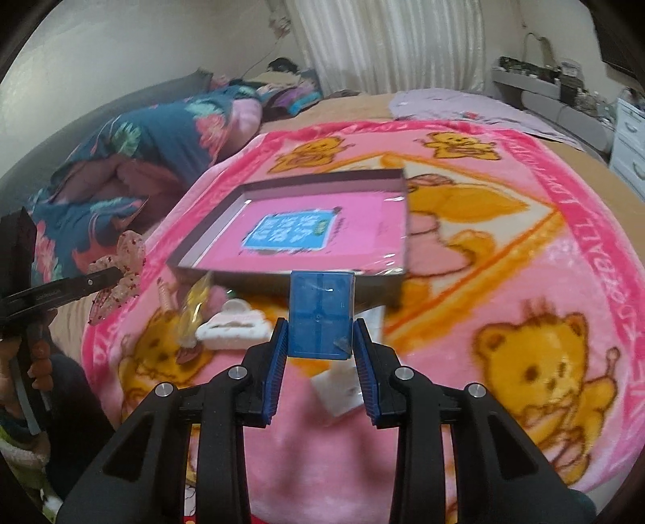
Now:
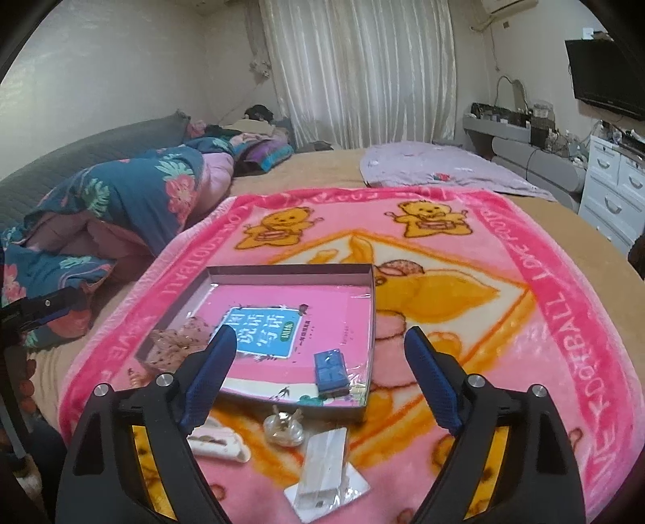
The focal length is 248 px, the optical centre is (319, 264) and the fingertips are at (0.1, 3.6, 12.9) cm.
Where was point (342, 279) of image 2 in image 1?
[375, 186]
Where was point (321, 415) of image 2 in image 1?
[356, 294]
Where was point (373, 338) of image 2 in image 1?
[407, 233]
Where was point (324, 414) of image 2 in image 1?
[359, 293]
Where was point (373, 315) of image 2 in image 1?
[407, 215]
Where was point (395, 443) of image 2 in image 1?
[434, 328]
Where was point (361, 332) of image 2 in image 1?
[395, 227]
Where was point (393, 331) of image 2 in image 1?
[427, 227]
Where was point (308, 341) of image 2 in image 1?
[343, 234]
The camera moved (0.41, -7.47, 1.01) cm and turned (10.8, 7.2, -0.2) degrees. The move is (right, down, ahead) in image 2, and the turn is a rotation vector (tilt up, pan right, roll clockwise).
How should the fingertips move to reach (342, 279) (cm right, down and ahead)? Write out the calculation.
Same point in image 1: (375, 186)
Lens distortion: too large to triangulate
Estimated depth ≈ 38.1 cm
Right of the camera = (x - centre x) × depth / focal length = (342 - 319) × 38.1 / 248 = 3.5 cm
Down from the camera = (y - centre y) × depth / focal length = (279 - 264) × 38.1 / 248 = 2.3 cm
From the fingertips = (right, down, depth) - fingertips = (3.5, 2.3, 38.1) - (0.1, 3.6, 12.9) = (3.4, -1.3, 25.2) cm
Between the fingers? no
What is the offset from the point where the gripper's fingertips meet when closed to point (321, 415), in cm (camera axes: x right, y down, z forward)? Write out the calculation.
Same point in image 1: (356, 294)
Lens distortion: too large to triangulate
Estimated depth ≈ 19.9 cm
Right of the camera ≈ 0.2 cm
Down from the camera ≈ 13.9 cm
From the fingertips = (right, down, depth) - fingertips = (0.2, 13.9, 19.9) - (0.1, 3.6, 12.9) = (0.1, 10.3, 7.0) cm
Between the fingers? no
